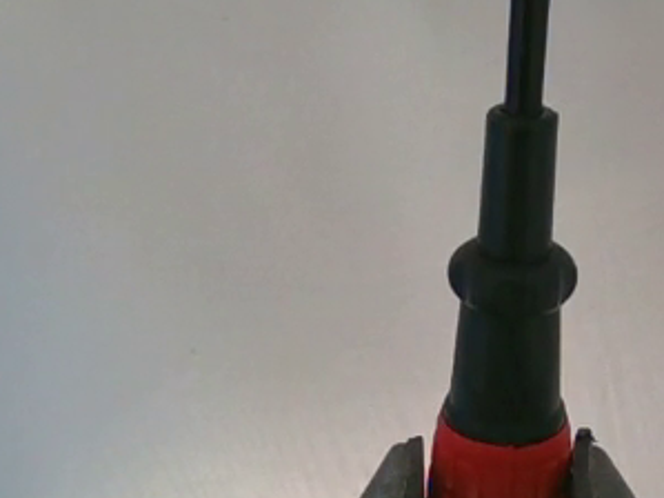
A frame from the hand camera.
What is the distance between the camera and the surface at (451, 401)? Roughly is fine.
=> 12 cm.
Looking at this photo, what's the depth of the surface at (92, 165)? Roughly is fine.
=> 24 cm.
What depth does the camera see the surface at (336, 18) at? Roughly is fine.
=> 22 cm.
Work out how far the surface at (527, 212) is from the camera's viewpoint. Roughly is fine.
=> 11 cm.
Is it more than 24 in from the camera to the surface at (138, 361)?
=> No.
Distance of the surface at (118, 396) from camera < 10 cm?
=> No.
